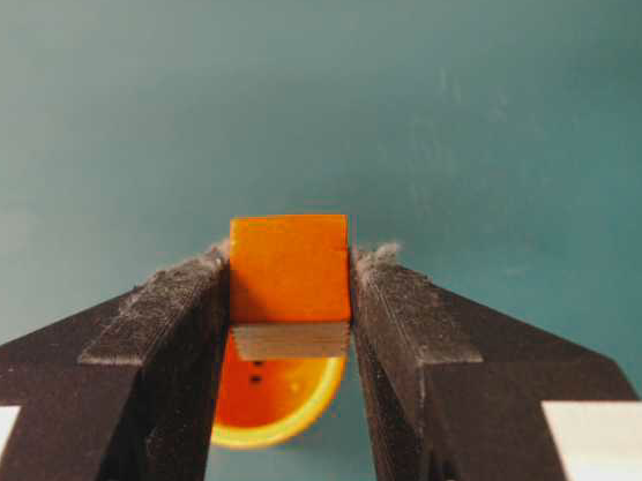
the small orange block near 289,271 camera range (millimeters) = 143
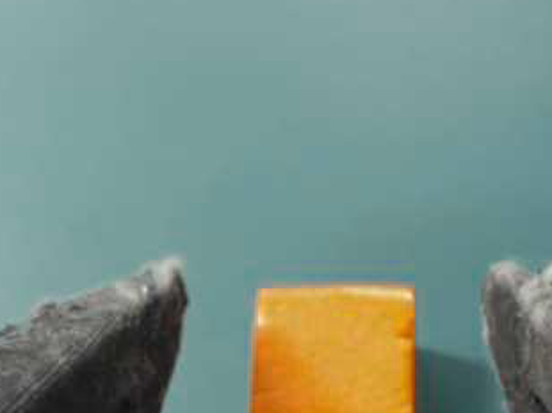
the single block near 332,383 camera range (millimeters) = 158
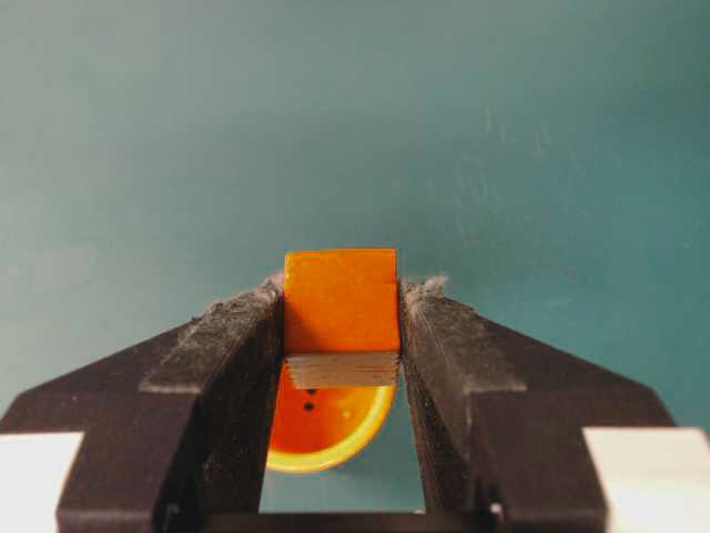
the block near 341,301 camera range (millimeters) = 143
